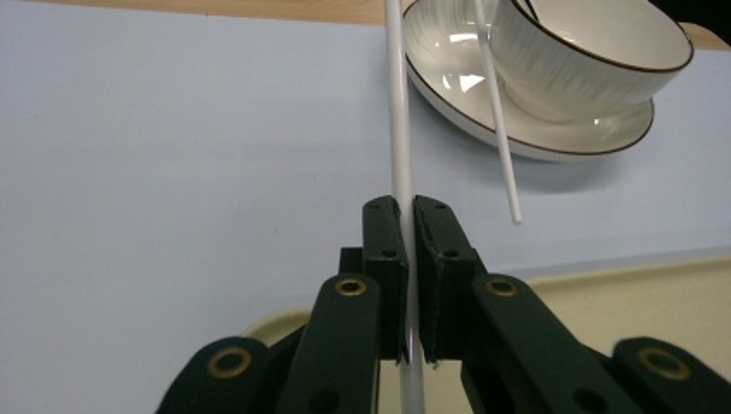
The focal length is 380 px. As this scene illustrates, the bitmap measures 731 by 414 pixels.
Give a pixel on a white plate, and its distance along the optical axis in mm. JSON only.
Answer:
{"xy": [533, 130], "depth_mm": 248}

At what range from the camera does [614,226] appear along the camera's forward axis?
0.222 meters

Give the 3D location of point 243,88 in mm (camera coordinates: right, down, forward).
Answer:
(-77, -75, 237)

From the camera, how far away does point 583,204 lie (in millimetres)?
228

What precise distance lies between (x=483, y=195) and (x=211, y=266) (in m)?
0.151

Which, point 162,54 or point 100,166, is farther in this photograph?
point 162,54

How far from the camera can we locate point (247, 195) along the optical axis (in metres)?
0.192

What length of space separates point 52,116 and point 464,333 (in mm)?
239

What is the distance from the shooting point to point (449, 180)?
22.1 centimetres

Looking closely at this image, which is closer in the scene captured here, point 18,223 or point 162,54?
point 18,223

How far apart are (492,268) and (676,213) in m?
0.145

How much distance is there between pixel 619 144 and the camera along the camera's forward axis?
0.731 ft

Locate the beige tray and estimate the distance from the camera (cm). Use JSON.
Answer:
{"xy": [621, 285], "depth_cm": 19.0}

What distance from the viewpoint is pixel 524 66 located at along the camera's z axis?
214mm

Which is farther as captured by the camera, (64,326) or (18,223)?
(18,223)

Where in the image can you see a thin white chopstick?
(397,121)

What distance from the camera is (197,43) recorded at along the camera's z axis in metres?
0.255

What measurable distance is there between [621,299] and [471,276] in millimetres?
161

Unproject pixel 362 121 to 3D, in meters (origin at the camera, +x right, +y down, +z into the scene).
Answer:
(-0.002, -0.054, 0.238)

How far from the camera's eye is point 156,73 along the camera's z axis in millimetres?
232
